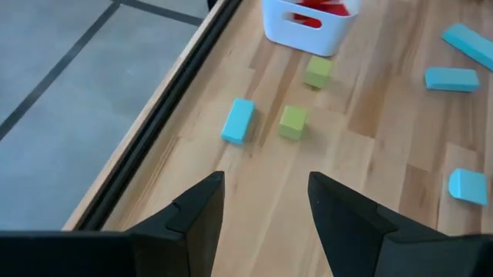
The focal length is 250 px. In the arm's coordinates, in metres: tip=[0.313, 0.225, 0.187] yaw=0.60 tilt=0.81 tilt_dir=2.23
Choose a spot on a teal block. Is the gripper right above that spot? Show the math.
Teal block: at (467, 189)
Going straight down, the gripper lands at: (269, 232)
Gap right in the picture ≈ 0.223 m
Gap up in the picture ≈ 0.041 m
Picture right, in the arm's axes = (cos(yaw), sin(yaw)) = (cos(0.60), sin(0.60)) = (0.825, 0.565)
Picture up, in the arm's axes = (-sin(yaw), cos(yaw)) = (-0.565, 0.825)
Move = gap right · picture right + gap up · picture up = 0.223 · (0.825, 0.565) + 0.041 · (-0.565, 0.825) = (0.161, 0.160) m
New position = tip + move = (0.313, 0.225) + (0.161, 0.160) = (0.474, 0.385) m
Distance to move = √(0.161² + 0.160²) = 0.227 m
Lined up (within 0.02 m)? 0.227 ≥ 0.02, so no
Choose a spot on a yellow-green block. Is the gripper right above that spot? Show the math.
Yellow-green block: at (293, 119)
Going straight down, the gripper lands at: (269, 232)
Gap right in the picture ≈ 0.036 m
Gap up in the picture ≈ 0.128 m
Picture right, in the arm's axes = (cos(yaw), sin(yaw)) = (cos(0.60), sin(0.60)) = (0.825, 0.565)
Picture up, in the arm's axes = (-sin(yaw), cos(yaw)) = (-0.565, 0.825)
Move = gap right · picture right + gap up · picture up = 0.036 · (0.825, 0.565) + 0.128 · (-0.565, 0.825) = (-0.043, 0.126) m
New position = tip + move = (0.313, 0.225) + (-0.043, 0.126) = (0.270, 0.351) m
Distance to move = √((-0.043)² + 0.126²) = 0.133 m
Lined up (within 0.02 m)? 0.133 ≥ 0.02, so no
